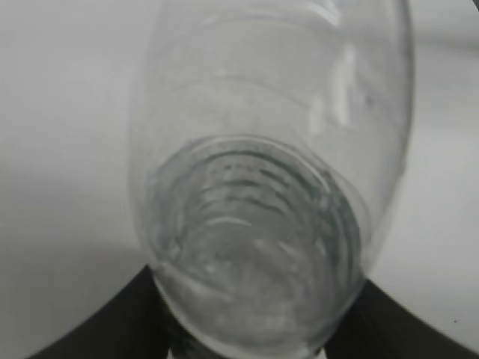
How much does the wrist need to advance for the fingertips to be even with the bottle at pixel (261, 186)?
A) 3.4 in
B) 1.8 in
A
